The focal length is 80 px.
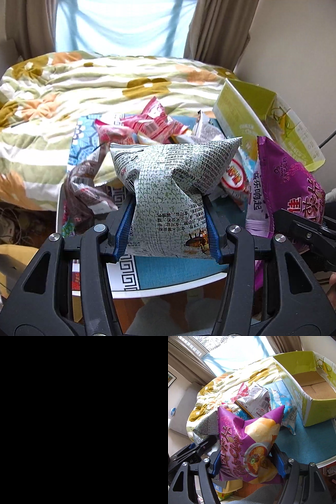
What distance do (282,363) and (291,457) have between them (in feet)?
1.205

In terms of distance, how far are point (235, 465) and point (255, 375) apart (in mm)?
859

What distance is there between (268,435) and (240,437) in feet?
0.093

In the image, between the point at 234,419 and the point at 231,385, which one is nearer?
the point at 234,419

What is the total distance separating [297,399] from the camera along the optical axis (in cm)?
18.4

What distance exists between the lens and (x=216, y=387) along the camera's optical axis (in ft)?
3.339

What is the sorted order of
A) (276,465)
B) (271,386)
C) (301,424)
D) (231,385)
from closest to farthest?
(276,465) → (301,424) → (271,386) → (231,385)

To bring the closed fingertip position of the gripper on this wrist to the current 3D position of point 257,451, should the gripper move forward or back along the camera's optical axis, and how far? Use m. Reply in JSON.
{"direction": "back", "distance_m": 0.052}

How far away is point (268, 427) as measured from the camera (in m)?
0.080

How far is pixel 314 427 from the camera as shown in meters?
0.187

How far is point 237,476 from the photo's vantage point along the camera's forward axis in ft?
0.251

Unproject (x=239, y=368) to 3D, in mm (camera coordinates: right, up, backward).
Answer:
(-178, 814, -1041)

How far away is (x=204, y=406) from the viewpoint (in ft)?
2.850

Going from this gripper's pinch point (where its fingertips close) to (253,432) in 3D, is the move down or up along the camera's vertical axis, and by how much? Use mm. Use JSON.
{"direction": "up", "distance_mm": 32}

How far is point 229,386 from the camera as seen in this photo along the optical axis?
89.3 cm

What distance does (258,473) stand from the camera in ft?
0.257

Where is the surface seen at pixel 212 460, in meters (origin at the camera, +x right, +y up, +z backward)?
(-0.042, -0.043, -0.070)

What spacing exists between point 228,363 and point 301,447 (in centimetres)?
156.9

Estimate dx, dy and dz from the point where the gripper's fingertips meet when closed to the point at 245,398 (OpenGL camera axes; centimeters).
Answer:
(-1.3, 10.0, -7.4)

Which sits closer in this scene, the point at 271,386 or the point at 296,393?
the point at 296,393

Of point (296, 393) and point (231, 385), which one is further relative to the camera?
point (231, 385)

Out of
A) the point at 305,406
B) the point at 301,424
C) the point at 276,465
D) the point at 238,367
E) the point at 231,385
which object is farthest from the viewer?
the point at 238,367

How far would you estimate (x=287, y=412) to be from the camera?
0.181 meters

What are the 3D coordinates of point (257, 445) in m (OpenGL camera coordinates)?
(0.006, -0.025, -0.075)

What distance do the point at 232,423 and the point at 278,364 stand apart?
0.859 ft

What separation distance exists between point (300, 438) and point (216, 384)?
121.2 cm

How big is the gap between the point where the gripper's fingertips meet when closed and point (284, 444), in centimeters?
13.6
